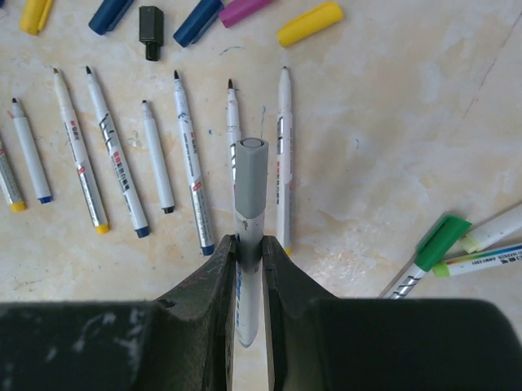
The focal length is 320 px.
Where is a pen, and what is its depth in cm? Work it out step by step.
Position in the image: (111, 140)
Edges: (86, 68), (145, 236)
Size in pixels = sqrt((145 - 86)**2 + (236 - 68)**2) = 178 px
True size ~ 13.4 cm
Distance from the camera = focal length * true size / size in pixels = 320 * 13.4 / 178 = 24.1 cm
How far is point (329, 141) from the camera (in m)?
0.217
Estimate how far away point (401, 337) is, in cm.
3.2
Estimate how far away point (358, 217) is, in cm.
22.1
